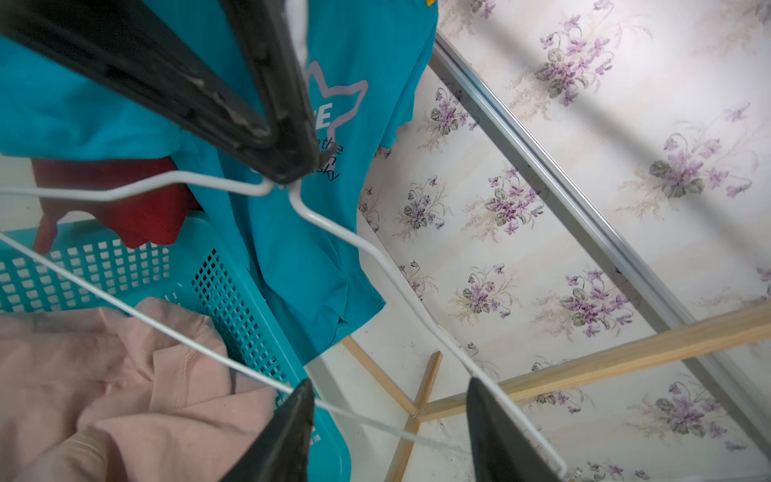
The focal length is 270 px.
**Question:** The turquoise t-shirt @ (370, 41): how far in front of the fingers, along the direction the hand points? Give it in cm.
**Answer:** 31

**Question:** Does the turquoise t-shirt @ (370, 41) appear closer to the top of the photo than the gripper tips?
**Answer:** yes

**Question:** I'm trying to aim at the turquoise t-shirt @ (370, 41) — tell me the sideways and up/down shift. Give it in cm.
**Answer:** 2 left; 14 up

